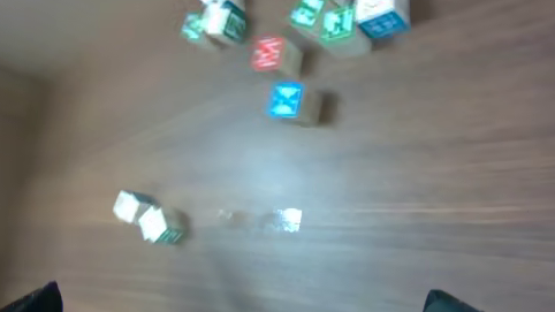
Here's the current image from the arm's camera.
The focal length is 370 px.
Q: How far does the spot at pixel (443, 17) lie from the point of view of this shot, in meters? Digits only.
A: 0.292
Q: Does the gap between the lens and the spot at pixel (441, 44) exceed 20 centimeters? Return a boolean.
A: true
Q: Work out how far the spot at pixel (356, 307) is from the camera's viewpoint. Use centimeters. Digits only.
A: 27.8
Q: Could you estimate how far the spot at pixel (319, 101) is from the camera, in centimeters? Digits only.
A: 34.1
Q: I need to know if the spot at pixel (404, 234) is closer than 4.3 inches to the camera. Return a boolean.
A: false
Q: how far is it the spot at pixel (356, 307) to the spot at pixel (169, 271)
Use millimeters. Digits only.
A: 231
